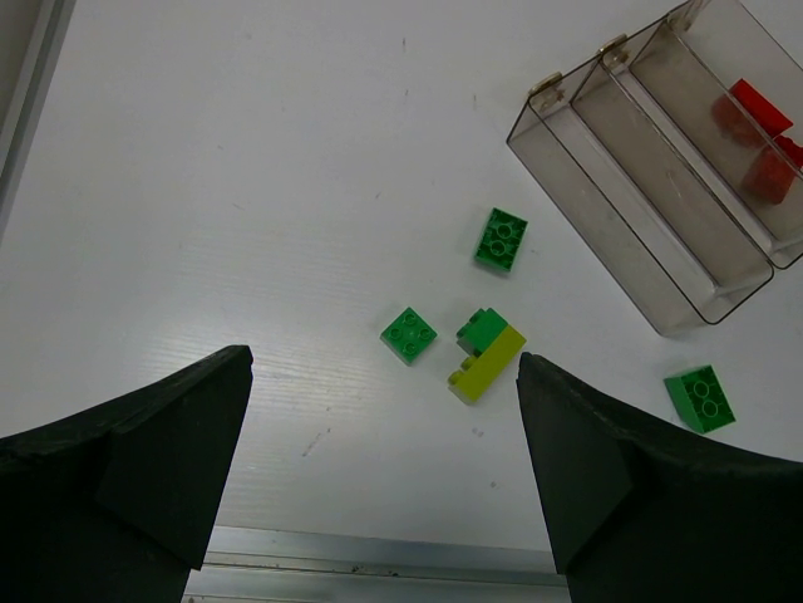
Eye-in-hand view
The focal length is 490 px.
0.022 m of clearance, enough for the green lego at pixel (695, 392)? No
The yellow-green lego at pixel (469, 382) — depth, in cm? 36.5 cm
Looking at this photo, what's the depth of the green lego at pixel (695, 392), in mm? 387 mm
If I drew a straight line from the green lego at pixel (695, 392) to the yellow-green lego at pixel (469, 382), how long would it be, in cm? 18.5 cm
